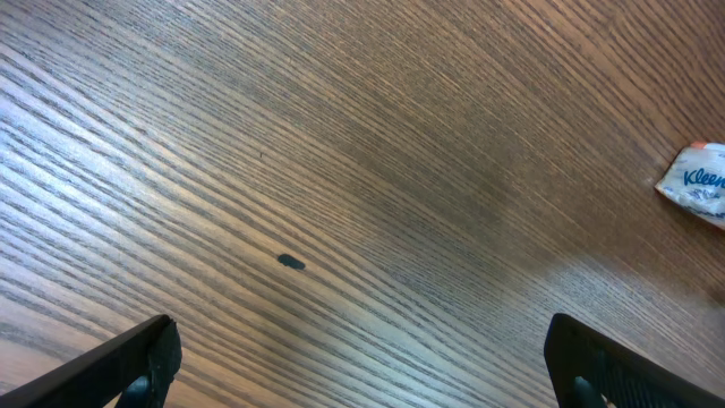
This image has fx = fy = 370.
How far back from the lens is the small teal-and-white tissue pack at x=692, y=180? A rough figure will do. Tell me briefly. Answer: Depth: 6 inches.
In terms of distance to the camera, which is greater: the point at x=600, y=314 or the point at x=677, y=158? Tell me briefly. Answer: The point at x=600, y=314 is more distant.
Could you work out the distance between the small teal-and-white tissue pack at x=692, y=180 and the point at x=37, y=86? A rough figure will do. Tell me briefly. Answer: I'd say 11 inches.
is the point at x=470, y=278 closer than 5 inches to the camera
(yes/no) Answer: No.
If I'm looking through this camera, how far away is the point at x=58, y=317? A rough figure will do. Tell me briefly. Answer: I'd say 7 inches.
